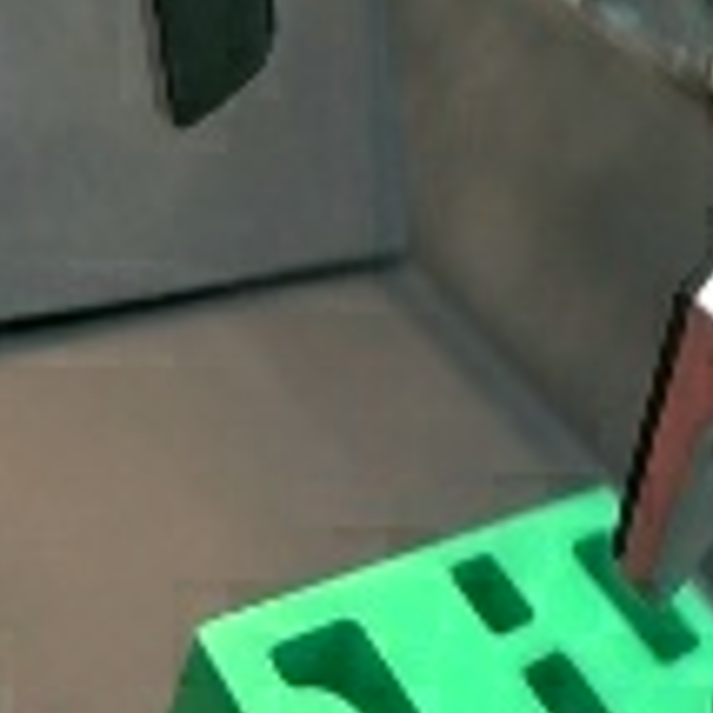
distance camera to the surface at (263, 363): 50.2 centimetres
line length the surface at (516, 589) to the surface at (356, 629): 7.8 centimetres
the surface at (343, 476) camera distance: 47.0 centimetres
